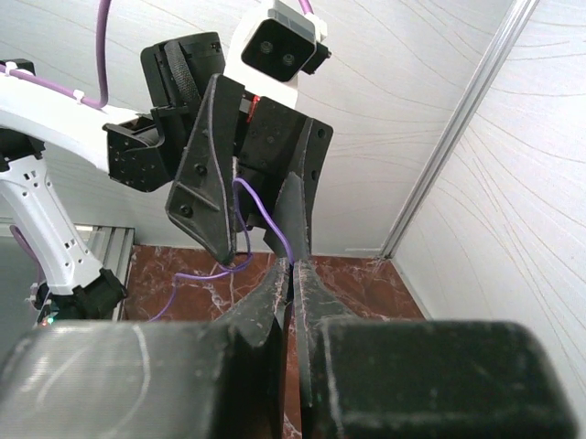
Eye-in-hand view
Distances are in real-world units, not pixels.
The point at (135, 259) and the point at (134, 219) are 11.0 cm apart.
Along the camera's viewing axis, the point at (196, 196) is 23.3 cm out.
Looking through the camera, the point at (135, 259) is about 80.1 cm away.
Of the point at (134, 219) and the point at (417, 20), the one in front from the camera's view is the point at (417, 20).
